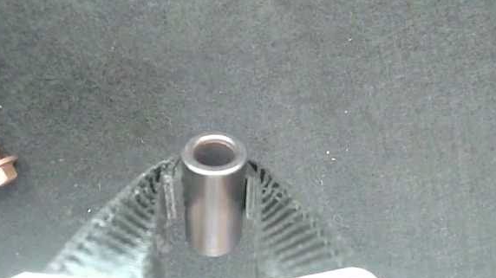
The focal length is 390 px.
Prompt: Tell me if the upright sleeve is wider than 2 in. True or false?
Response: False

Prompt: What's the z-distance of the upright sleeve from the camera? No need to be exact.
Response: 5 in

